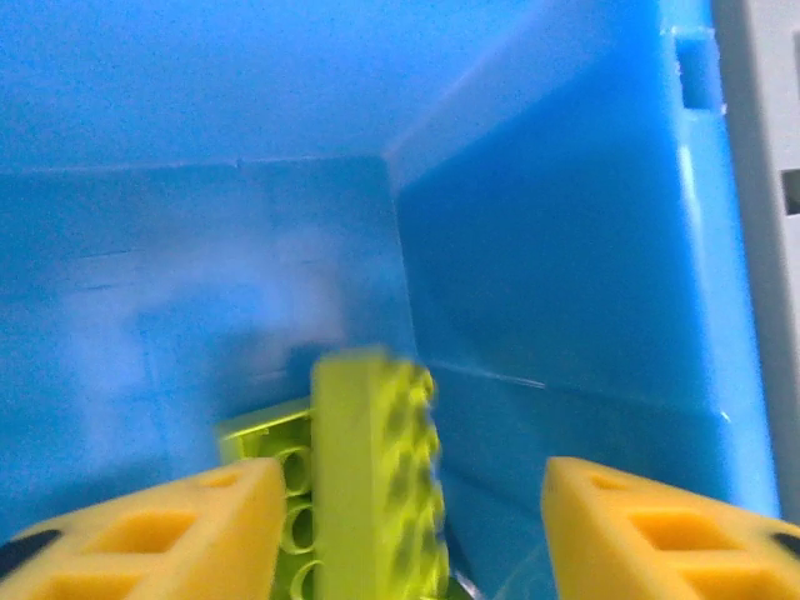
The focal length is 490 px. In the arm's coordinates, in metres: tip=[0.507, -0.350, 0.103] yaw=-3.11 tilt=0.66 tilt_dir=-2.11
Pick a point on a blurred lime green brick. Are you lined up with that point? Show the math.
Blurred lime green brick: pixel (374, 473)
Where the gripper would land, going straight down: (371, 457)
Gap right in the picture ~ 0.000 m
Gap up in the picture ~ -0.004 m
Picture right, in the arm's axes = (cos(yaw), sin(yaw)) = (cos(-3.11), sin(-3.11)) = (-1.000, -0.032)
Picture up, in the arm's axes = (-sin(yaw), cos(yaw)) = (0.032, -1.000)
Move = gap right * picture right + gap up * picture up = 0.000 * (-1.000, -0.032) + (-0.004) * (0.032, -1.000) = (0.000, 0.004) m
Target = tip + move = (0.507, -0.350) + (0.000, 0.004) = (0.507, -0.346) m
Length of the move = sqrt(0.000**2 + 0.004**2) = 0.004 m
Lined up (within 0.02 m)? 0.004 < 0.02, so yes
